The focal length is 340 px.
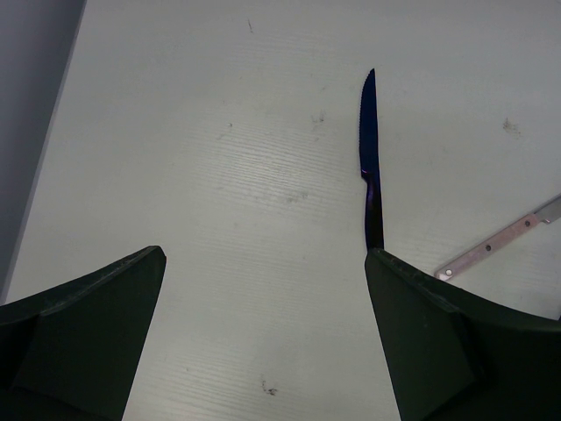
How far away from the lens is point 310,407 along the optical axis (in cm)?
32.1

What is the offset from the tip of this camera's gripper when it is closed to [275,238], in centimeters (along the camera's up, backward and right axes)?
(-0.5, -19.3, 0.4)

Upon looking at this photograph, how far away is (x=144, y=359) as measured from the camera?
1.096ft

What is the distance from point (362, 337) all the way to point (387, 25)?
0.325m

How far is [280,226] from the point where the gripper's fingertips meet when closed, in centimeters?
19.5

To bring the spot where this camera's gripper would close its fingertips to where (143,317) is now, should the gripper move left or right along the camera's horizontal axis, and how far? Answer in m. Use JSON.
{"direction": "left", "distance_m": 0.045}

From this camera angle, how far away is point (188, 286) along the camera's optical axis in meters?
0.341

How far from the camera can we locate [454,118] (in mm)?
349

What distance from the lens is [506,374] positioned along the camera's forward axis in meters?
0.060

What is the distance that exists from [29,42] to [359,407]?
0.511 metres

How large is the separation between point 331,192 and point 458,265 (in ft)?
0.463

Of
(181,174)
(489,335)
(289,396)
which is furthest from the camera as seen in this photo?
(181,174)

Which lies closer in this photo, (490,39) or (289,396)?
(289,396)

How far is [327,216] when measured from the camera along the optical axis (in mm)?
343

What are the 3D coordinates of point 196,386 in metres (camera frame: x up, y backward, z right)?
(-0.164, -0.329, -0.077)

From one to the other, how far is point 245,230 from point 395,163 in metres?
0.166

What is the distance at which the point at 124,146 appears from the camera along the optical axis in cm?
36.3

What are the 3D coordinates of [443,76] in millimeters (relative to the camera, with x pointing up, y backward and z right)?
(146, -355, 174)

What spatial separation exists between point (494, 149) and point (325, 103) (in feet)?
0.582

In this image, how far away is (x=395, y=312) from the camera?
0.376ft

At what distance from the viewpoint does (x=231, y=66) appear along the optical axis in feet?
1.208

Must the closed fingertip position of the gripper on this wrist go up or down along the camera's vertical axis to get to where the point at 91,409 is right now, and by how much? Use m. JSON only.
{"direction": "down", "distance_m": 0.036}

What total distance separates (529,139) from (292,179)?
244mm

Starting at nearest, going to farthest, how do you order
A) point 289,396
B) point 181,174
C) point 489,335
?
point 489,335 < point 289,396 < point 181,174

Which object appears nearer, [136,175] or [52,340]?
[52,340]

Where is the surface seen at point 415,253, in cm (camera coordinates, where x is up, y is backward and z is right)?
(-3.6, -33.4, 13.6)

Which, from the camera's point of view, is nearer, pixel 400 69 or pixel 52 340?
pixel 52 340
